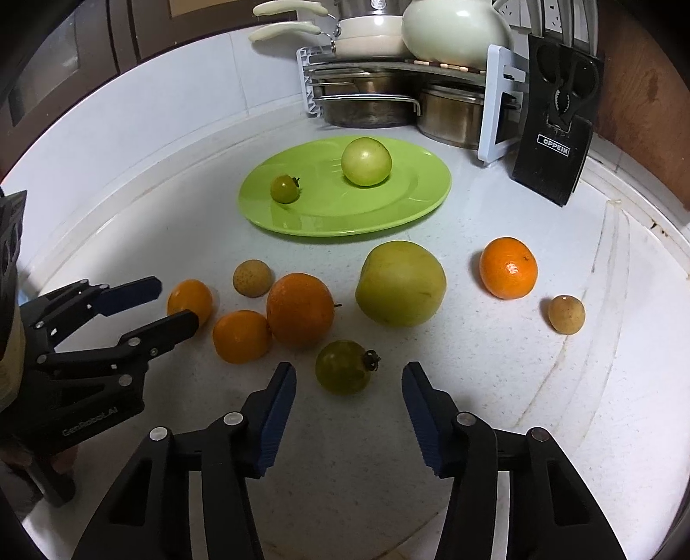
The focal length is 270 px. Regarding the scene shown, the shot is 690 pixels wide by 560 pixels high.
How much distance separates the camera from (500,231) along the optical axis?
0.679 feet

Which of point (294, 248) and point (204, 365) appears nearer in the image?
point (204, 365)

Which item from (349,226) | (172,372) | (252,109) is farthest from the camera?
(252,109)

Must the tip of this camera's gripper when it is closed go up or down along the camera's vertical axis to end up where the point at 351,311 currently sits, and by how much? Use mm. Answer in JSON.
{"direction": "up", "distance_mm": 27}

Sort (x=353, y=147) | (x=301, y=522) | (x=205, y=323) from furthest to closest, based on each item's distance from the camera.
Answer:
(x=353, y=147) → (x=205, y=323) → (x=301, y=522)

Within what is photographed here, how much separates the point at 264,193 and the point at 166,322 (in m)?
0.174

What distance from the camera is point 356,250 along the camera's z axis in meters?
0.202

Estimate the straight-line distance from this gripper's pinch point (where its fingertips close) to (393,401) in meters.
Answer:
0.029

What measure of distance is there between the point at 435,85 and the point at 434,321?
0.347 meters

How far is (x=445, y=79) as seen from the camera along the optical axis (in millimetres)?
306

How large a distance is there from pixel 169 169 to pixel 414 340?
0.499 metres

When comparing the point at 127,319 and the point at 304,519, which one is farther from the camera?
the point at 127,319

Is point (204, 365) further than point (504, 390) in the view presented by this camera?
Yes

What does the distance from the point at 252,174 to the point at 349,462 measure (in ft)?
0.966

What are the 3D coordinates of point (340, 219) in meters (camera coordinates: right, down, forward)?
(-0.007, -0.064, 0.213)

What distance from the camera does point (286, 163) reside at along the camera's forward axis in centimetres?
29.1

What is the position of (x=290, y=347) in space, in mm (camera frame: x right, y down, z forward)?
(-35, 31, 155)

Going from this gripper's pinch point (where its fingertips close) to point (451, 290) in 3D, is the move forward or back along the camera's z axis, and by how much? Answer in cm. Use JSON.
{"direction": "forward", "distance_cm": 4.2}

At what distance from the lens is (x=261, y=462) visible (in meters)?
0.061

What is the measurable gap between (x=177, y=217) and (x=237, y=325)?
237 mm

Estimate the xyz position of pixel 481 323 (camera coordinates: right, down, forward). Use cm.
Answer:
(8.4, 1.8, 15.4)

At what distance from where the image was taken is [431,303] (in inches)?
5.15

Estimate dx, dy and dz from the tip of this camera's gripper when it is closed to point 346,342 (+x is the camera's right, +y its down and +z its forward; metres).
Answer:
(-0.002, -0.014, 0.000)

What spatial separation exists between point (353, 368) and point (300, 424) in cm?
4.4

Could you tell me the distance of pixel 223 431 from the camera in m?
0.065

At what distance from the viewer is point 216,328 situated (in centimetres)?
13.9

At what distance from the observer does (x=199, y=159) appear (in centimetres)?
39.7
